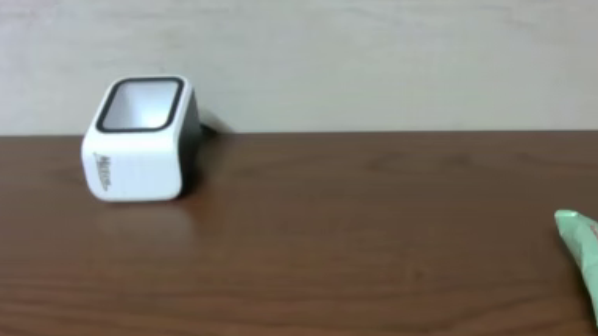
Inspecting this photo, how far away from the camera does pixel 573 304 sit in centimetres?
32.7

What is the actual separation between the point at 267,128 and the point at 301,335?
0.340 metres

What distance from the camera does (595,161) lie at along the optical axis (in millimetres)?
516

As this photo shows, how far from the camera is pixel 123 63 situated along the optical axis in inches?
24.08

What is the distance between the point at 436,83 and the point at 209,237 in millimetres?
316

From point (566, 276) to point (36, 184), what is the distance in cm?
51.6

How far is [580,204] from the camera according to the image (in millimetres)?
439

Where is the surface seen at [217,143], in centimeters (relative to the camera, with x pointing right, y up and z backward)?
(-9.4, 2.7, -62.3)

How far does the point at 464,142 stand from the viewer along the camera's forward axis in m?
0.580

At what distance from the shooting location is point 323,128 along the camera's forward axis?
62.2cm

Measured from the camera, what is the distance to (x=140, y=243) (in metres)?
0.447

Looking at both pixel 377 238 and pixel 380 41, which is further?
pixel 380 41

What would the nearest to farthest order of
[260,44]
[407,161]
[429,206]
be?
[429,206] < [407,161] < [260,44]

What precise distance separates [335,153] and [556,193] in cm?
24.1

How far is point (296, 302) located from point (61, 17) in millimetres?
430

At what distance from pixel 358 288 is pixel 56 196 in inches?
13.02

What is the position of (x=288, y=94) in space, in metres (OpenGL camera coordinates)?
(-0.009, 0.085, -0.606)

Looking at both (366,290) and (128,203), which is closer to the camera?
(366,290)

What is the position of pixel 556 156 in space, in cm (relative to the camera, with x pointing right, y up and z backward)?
(28.7, 1.4, -53.0)

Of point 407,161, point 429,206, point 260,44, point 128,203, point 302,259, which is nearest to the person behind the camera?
point 302,259

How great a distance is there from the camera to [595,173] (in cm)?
49.1

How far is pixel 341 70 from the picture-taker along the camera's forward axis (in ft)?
1.921

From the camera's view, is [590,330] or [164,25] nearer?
[590,330]
